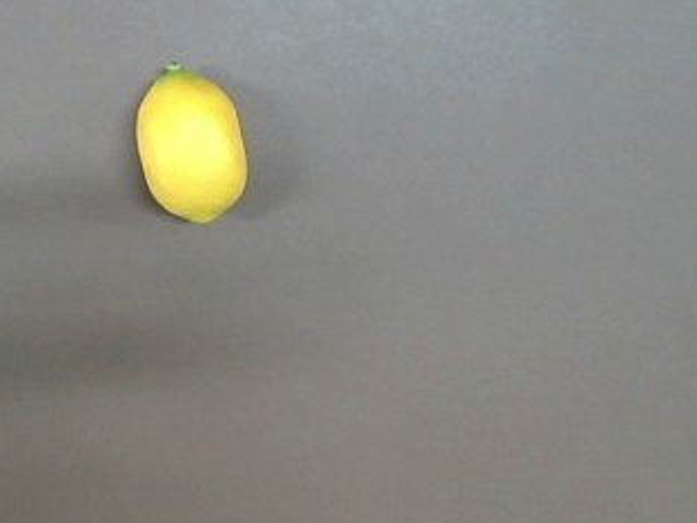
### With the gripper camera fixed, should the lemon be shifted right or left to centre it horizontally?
right

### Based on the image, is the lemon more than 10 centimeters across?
No

